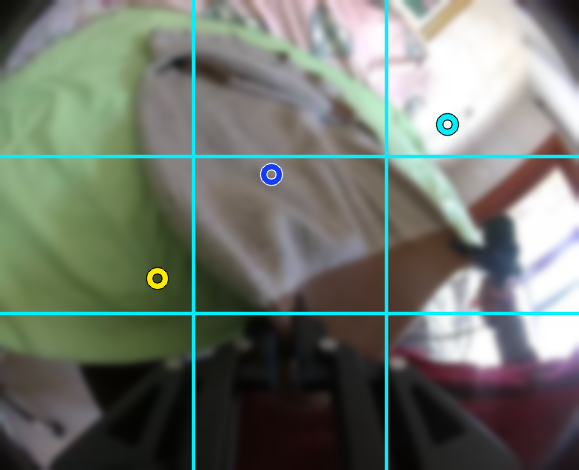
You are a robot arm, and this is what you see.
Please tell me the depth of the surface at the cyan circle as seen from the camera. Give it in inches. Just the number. 47.0
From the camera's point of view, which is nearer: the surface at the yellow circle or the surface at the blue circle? surface at the yellow circle
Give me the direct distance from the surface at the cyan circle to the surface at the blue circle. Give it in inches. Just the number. 71.6
